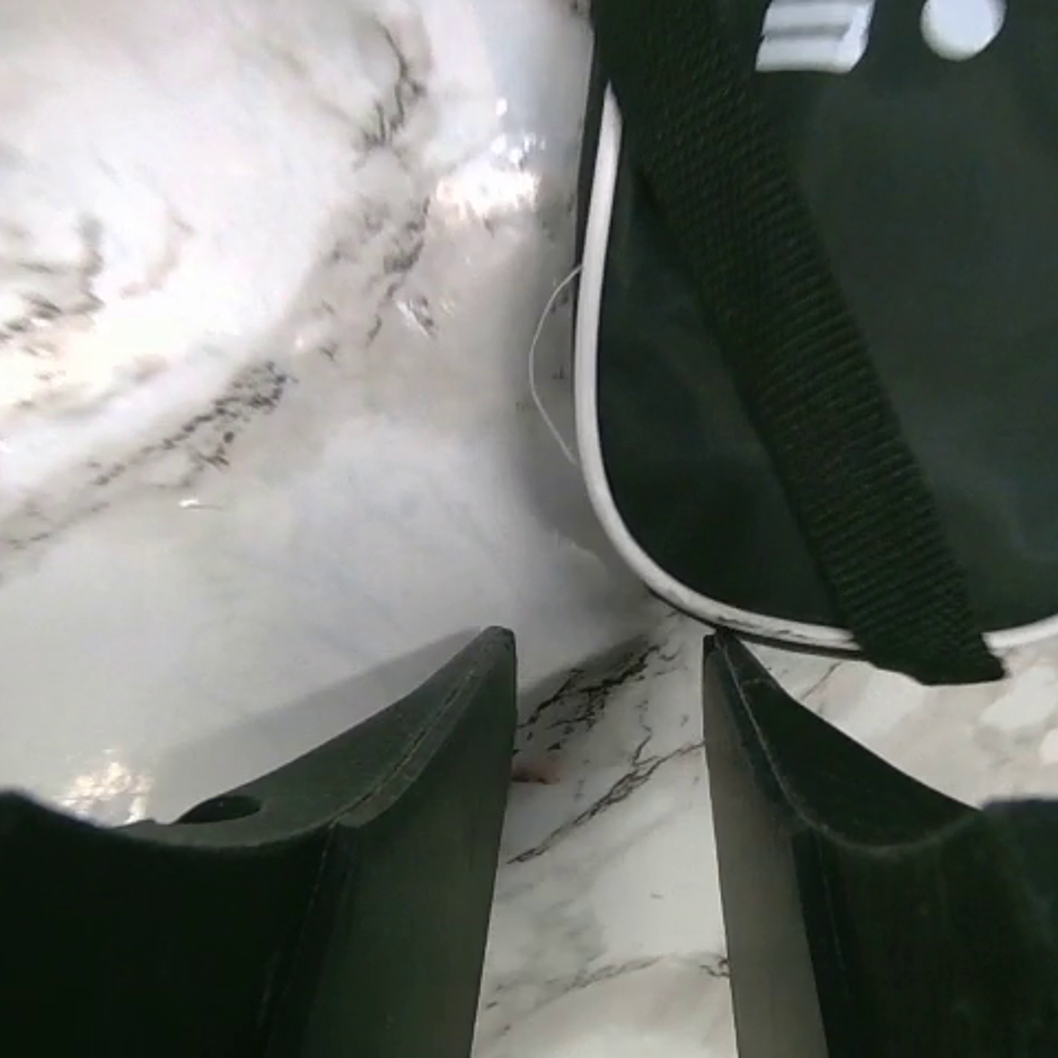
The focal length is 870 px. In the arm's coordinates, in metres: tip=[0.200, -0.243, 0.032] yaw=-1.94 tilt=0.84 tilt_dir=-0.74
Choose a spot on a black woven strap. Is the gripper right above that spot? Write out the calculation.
Black woven strap: at (794, 378)
Going straight down, the gripper lands at: (589, 636)
Error right in the image ≈ 0.018 m
Error up in the image ≈ 0.045 m
Image right, in the arm's axes = (cos(yaw), sin(yaw)) = (cos(-1.94), sin(-1.94)) = (-0.361, -0.933)
Image up, in the arm's axes = (-sin(yaw), cos(yaw)) = (0.933, -0.361)
Move = error right × image right + error up × image up = 0.018 × (-0.361, -0.933) + 0.045 × (0.933, -0.361) = (0.035, -0.033) m
Goal = tip + move = (0.200, -0.243) + (0.035, -0.033) = (0.235, -0.276) m
Length of the move = √(0.035² + (-0.033)²) = 0.048 m
Lined up (within 0.02 m)? 0.048 ≥ 0.02, so no
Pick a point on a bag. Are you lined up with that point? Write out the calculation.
Bag: at (992, 333)
Going straight down, the gripper lands at: (589, 636)
Error right in the image ≈ 0.050 m
Error up in the image ≈ 0.051 m
Image right, in the arm's axes = (cos(yaw), sin(yaw)) = (cos(-1.94), sin(-1.94)) = (-0.361, -0.933)
Image up, in the arm's axes = (-sin(yaw), cos(yaw)) = (0.933, -0.361)
Move = error right × image right + error up × image up = 0.050 × (-0.361, -0.933) + 0.051 × (0.933, -0.361) = (0.030, -0.065) m
Goal = tip + move = (0.200, -0.243) + (0.030, -0.065) = (0.230, -0.308) m
Length of the move = √(0.030² + (-0.065)²) = 0.072 m
Lined up (within 0.02 m)? 0.072 ≥ 0.02, so no
